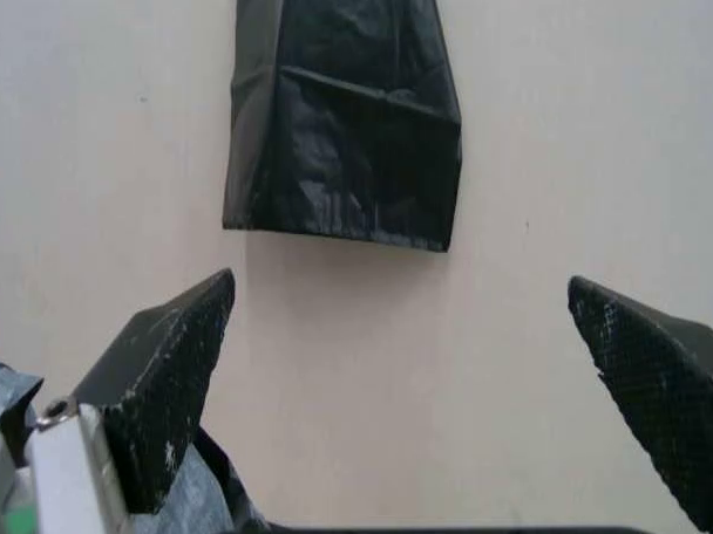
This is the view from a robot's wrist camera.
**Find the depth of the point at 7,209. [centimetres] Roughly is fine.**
57 centimetres

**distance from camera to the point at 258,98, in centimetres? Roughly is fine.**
38 centimetres

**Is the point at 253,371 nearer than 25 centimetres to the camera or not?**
No

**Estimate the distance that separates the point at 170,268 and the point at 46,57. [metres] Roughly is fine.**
0.27 metres

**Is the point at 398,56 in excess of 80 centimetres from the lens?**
No

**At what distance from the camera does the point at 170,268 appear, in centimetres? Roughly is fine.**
53 centimetres

